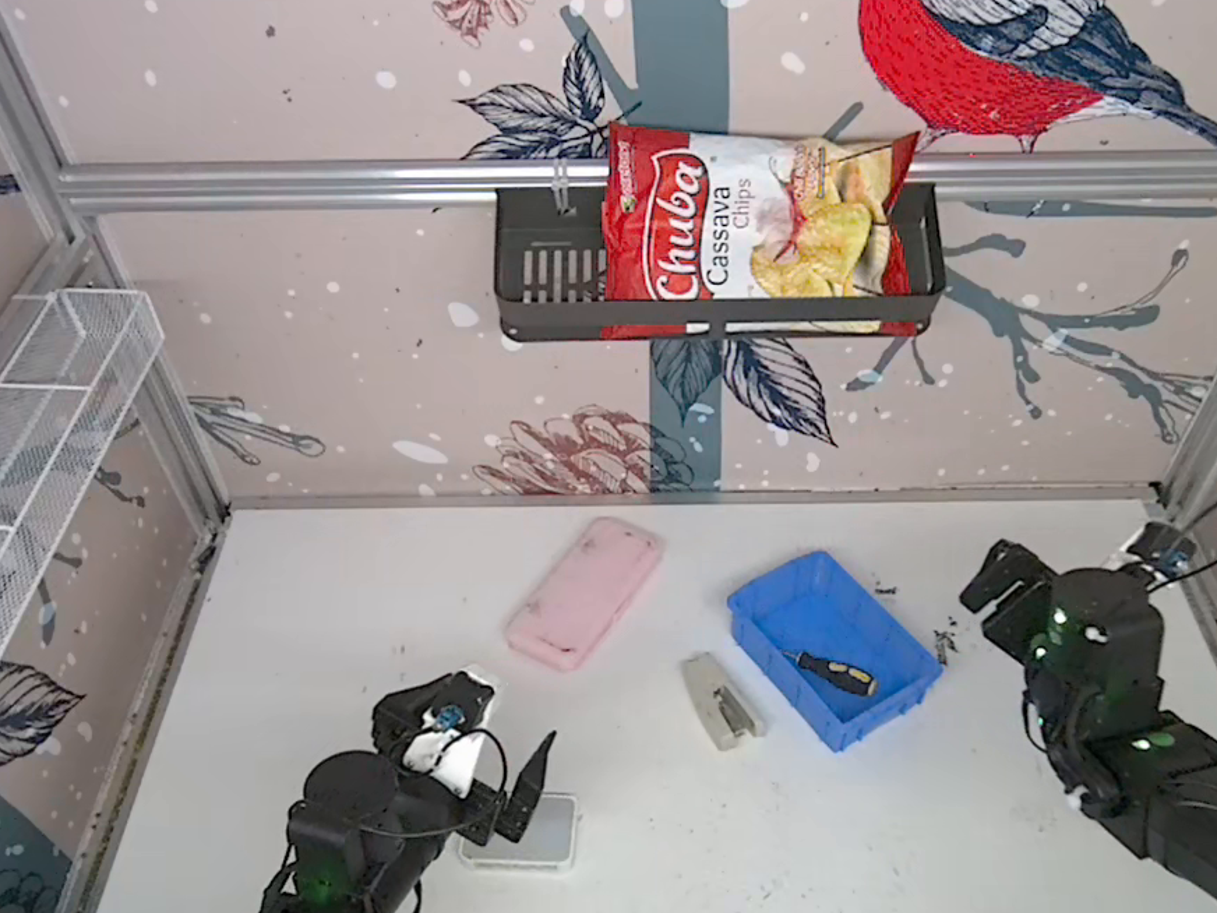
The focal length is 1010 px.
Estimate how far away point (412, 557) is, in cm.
120.0
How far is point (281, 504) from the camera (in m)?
1.258
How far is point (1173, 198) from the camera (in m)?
0.997
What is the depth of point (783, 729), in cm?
103.2
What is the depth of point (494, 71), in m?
0.909
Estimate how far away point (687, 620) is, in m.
1.110
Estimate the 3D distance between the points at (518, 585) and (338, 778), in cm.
53.2
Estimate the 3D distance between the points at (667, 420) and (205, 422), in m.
0.541
